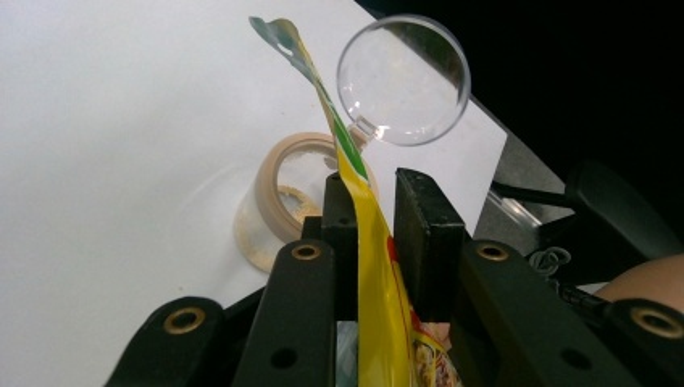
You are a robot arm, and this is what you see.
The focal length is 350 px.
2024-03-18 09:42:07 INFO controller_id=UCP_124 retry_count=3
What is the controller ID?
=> UCP_124
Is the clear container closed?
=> No, its lid is open.
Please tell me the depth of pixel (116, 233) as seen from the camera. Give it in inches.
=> 9.7
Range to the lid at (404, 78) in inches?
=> 8.2
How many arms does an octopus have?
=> Eight arms
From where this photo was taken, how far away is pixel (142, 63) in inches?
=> 11.8
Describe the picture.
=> A black gripper holds a yellow and green packet over a white table, with an open clear container with a beige rim behind it.
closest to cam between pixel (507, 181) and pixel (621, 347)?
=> pixel (621, 347)
